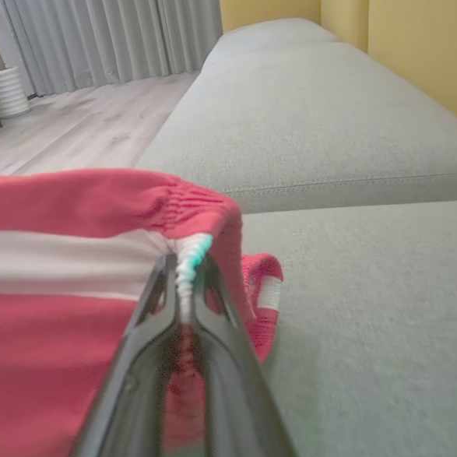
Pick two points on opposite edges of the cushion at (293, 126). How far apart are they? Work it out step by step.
Real size ≈ 50.7 cm
Edges: (157, 135), (454, 116)
Size in the image = sqrt((454 - 157)^2 + (135 - 116)^2) = 298 px
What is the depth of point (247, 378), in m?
0.07
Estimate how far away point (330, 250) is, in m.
0.30
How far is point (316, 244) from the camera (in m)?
0.31
